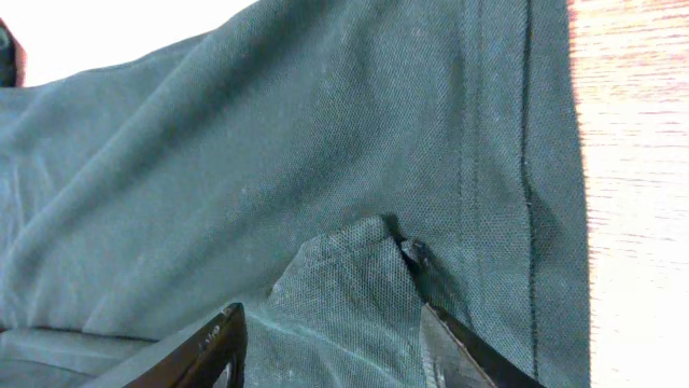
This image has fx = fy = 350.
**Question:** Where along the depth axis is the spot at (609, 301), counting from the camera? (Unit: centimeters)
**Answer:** Approx. 10.4 cm.

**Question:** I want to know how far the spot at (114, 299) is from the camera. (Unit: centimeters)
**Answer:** Approx. 22.2 cm.

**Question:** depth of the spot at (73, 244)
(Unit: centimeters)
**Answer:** Approx. 24.1 cm.

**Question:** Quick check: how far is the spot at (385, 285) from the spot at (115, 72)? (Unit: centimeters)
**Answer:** Approx. 20.0 cm.

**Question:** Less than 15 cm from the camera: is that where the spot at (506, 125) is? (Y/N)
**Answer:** Y.

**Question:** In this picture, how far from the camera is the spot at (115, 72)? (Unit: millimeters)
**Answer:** Approx. 206 mm.

